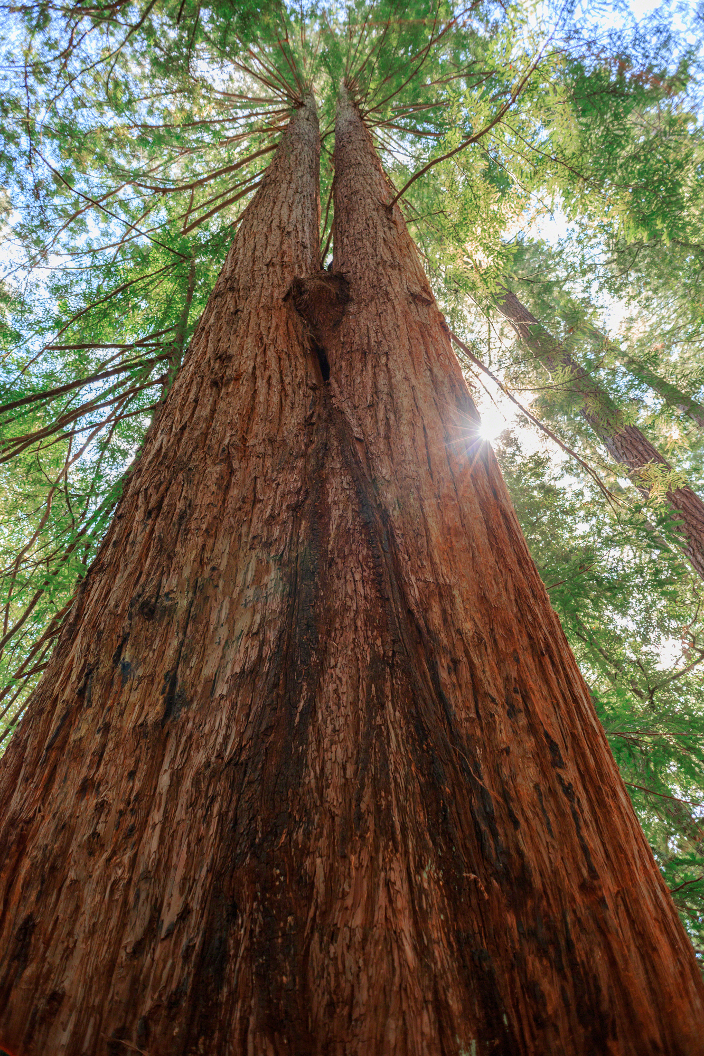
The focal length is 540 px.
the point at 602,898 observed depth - 202 cm
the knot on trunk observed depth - 386 cm
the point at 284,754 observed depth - 218 cm
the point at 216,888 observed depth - 197 cm
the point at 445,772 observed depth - 218 cm
